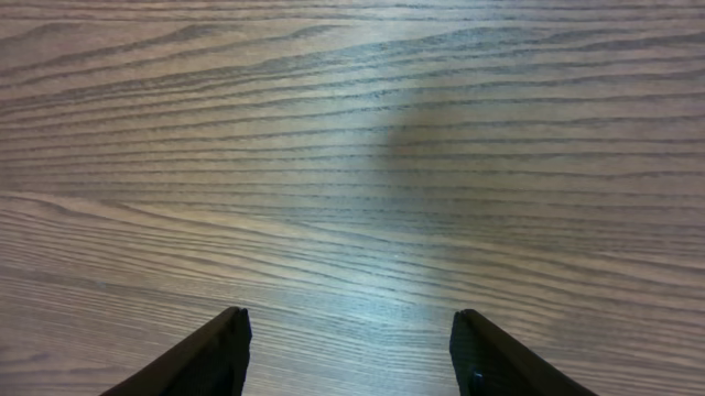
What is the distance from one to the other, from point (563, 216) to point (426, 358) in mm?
135

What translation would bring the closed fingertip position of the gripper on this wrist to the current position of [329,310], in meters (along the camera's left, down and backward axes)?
(0.014, 0.048, -0.163)

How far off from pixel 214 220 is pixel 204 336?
18.9 centimetres

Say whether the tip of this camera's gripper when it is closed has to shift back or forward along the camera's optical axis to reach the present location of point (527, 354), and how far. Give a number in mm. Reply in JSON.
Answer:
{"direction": "back", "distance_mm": 28}

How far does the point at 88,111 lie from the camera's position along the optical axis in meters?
0.240

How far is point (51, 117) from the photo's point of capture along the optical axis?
247 millimetres

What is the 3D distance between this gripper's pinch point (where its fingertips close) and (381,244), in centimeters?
14.0

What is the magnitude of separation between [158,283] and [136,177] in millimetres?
86

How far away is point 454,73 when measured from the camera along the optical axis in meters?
0.192

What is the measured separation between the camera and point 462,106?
0.644ft

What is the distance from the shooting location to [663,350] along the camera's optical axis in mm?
221

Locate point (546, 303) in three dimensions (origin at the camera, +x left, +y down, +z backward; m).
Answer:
(-0.125, 0.068, -0.225)

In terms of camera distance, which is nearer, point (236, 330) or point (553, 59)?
point (236, 330)

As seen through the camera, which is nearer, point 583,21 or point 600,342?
point 583,21

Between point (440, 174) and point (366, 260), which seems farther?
point (366, 260)

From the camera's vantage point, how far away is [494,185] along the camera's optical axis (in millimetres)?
207

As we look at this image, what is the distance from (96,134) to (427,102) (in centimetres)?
22.4

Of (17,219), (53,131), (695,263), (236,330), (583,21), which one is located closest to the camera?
(236,330)

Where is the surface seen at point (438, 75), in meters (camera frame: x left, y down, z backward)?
(-0.049, -0.066, -0.193)

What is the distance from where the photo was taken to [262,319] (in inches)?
10.70

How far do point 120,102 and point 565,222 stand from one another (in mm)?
289

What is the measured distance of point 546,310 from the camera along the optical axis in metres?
0.227

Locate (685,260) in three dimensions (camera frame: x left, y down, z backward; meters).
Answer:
(-0.191, 0.036, -0.201)

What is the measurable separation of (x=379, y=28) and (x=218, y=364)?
0.177 m

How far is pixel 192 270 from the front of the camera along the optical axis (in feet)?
0.881

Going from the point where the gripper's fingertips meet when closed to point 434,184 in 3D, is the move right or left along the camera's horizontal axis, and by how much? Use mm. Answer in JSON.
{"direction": "right", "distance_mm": 51}

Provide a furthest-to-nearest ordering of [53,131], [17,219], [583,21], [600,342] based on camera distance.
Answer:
[17,219], [53,131], [600,342], [583,21]
